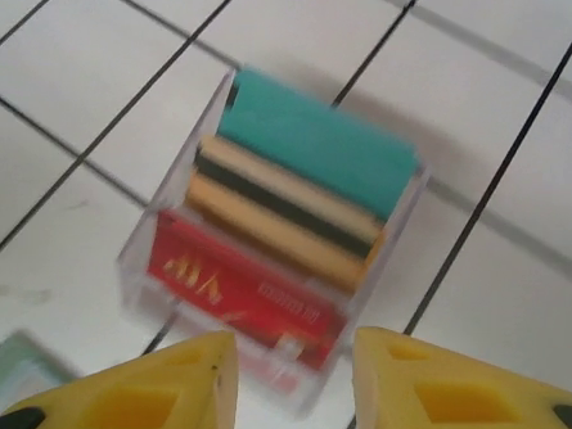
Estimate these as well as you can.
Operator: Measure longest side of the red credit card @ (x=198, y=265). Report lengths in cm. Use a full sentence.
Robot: A ruler laid along the red credit card @ (x=198, y=265) would read about 8.9 cm.
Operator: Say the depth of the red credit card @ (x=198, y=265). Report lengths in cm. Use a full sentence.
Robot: Relative to the camera, the red credit card @ (x=198, y=265) sits at a depth of 22.2 cm.
